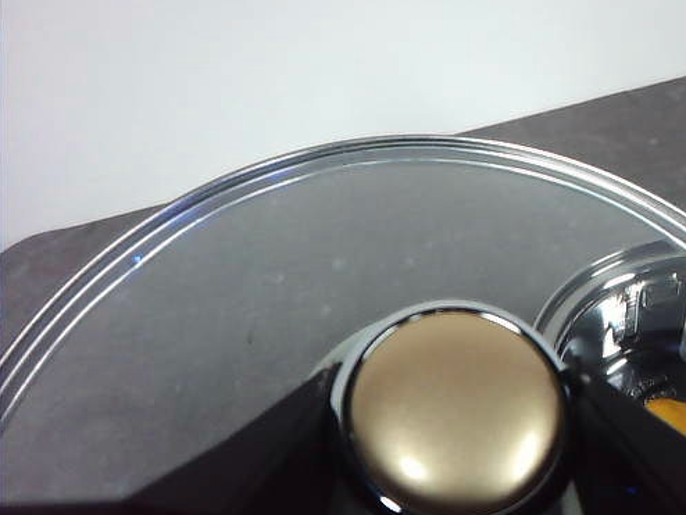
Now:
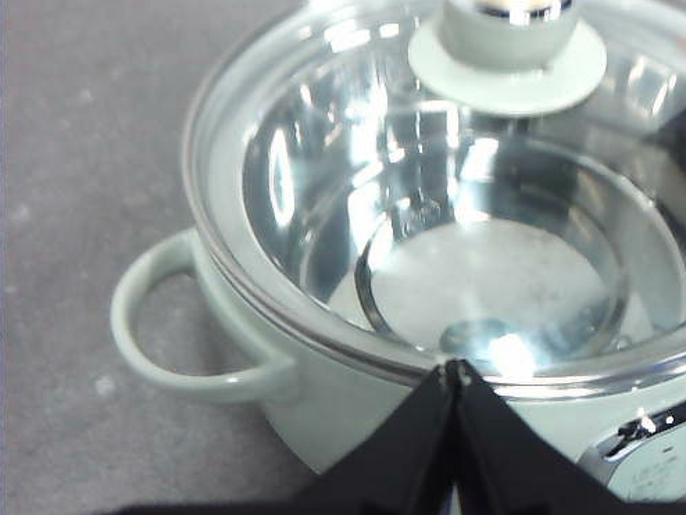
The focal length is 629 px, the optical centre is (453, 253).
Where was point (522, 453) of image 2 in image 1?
on the gripper
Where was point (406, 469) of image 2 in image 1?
on the gripper
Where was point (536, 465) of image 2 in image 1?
on the gripper
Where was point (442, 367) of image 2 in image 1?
on the gripper
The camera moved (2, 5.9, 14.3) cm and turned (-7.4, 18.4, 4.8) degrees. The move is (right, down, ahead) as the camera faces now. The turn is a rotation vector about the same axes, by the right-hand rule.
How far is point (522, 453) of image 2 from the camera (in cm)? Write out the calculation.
Same point in image 1: it moves with the camera, so can't triangulate
Depth ≈ 9.1 cm
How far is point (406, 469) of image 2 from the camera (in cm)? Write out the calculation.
Same point in image 1: it moves with the camera, so can't triangulate
Depth ≈ 8.7 cm
